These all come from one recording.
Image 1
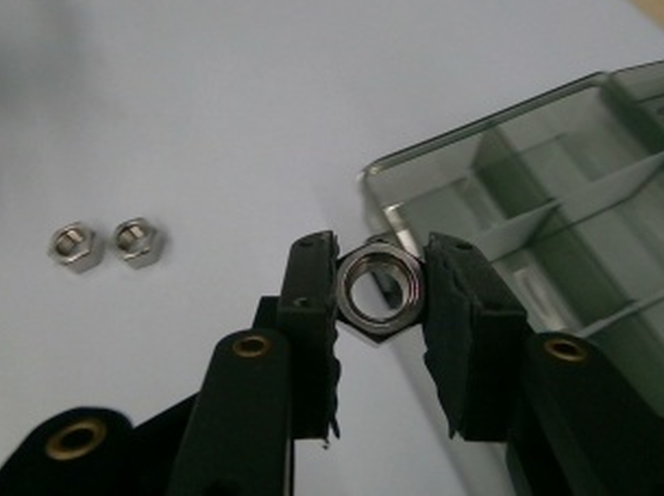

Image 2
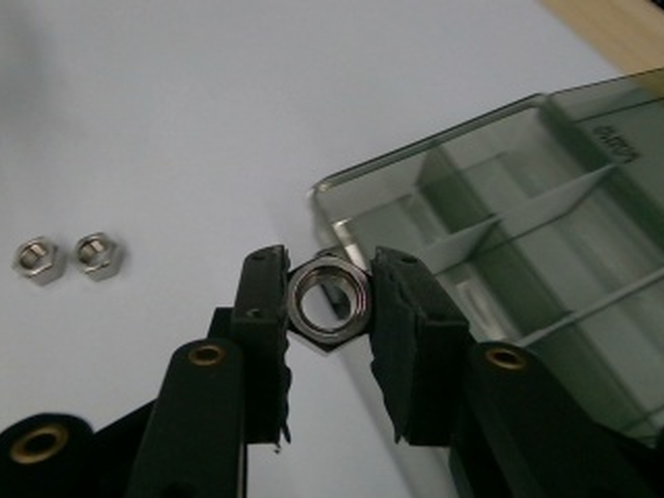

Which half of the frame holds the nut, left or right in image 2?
left

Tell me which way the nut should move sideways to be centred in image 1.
right

